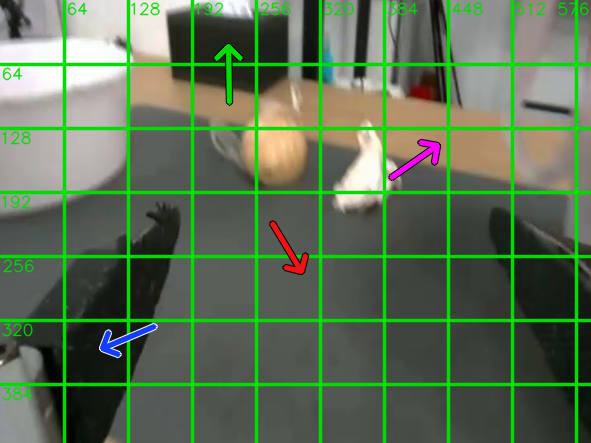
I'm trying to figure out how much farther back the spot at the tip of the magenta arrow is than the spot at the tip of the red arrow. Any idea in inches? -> My estimate is 8.4 in.
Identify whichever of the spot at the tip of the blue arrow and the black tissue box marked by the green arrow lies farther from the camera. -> Farther: the black tissue box marked by the green arrow
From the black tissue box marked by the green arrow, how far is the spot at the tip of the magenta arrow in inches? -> ~15.5 in
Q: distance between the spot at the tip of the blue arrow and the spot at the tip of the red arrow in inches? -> About 10.4 in.
